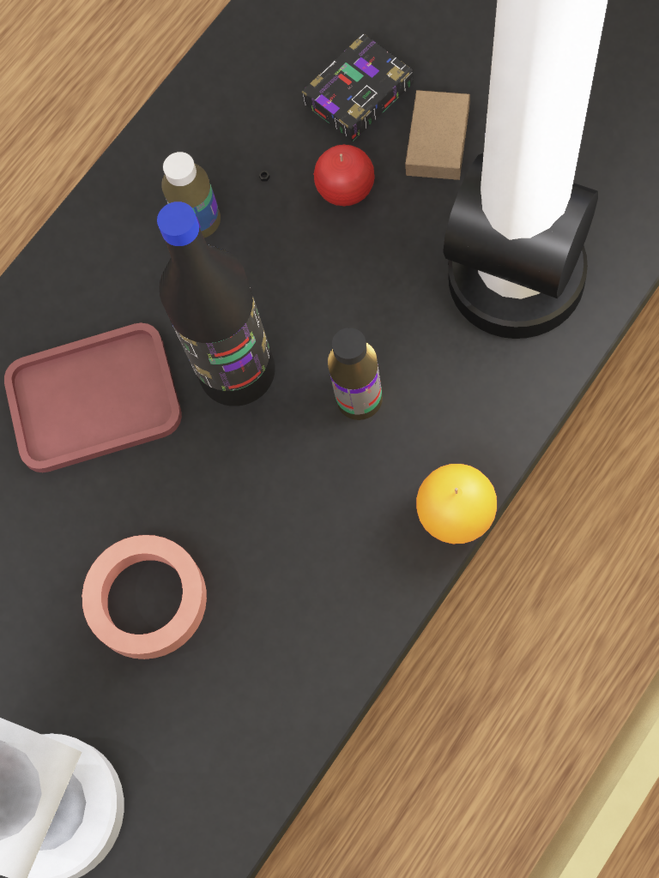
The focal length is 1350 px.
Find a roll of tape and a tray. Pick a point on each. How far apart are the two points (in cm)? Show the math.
Roll of tape: pixel (110, 571), depth ≈ 124.4 cm
Tray: pixel (92, 398), depth ≈ 132.8 cm
Offset in the image plane ≈ 16.6 cm
Depth offset = 132.8 - 124.4 = 8.4 cm
Straight-line distance = √(offset in the image plane² + depth offset²) = √(16.6² + 8.4²) = 18.6 cm
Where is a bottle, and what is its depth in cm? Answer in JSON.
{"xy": [190, 190], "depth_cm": 130.6}
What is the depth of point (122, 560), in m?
1.25
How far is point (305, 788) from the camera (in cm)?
118.2
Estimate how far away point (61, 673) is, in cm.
123.8
